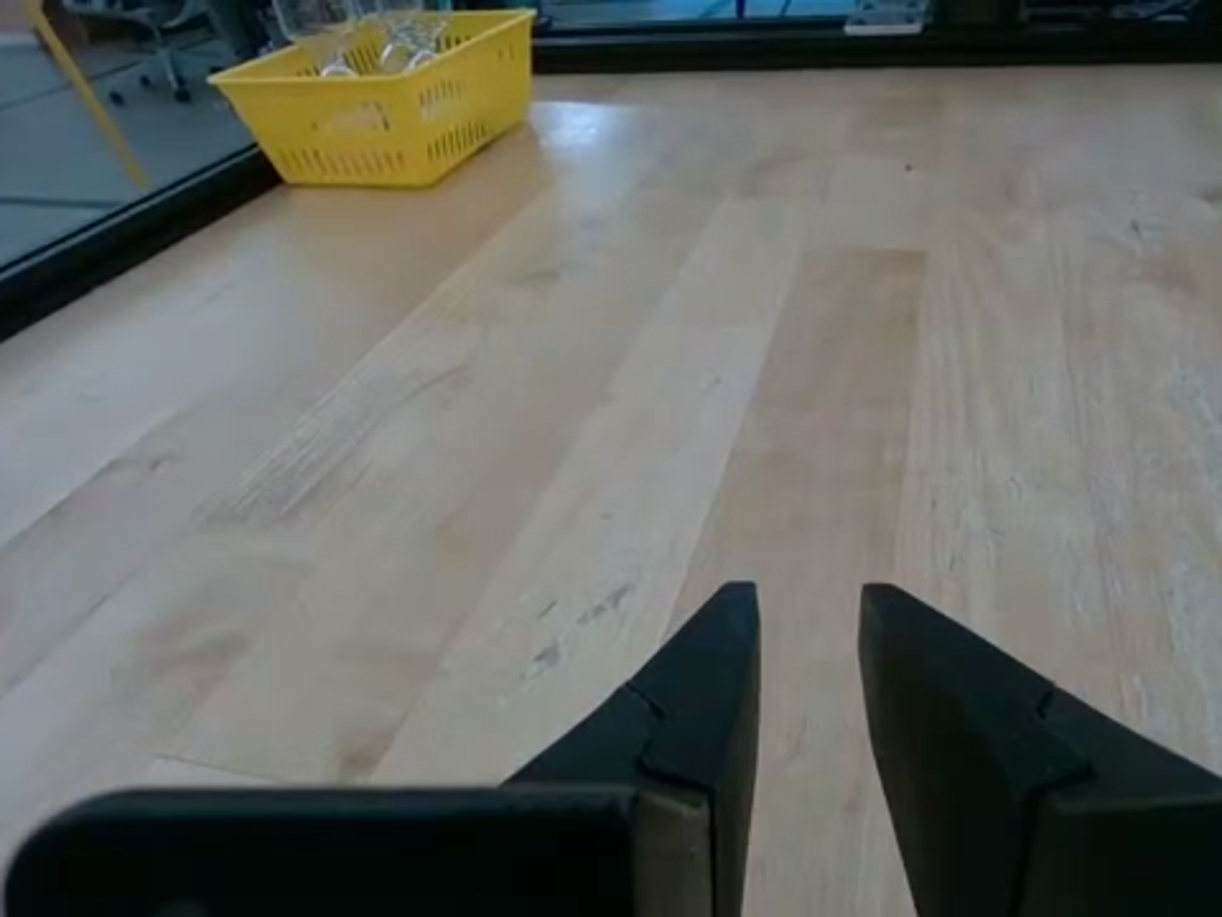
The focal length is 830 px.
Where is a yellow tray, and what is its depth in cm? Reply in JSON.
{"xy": [372, 128], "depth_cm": 40.1}
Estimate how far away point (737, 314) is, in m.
0.29
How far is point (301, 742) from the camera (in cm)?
16.6
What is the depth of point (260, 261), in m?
0.36
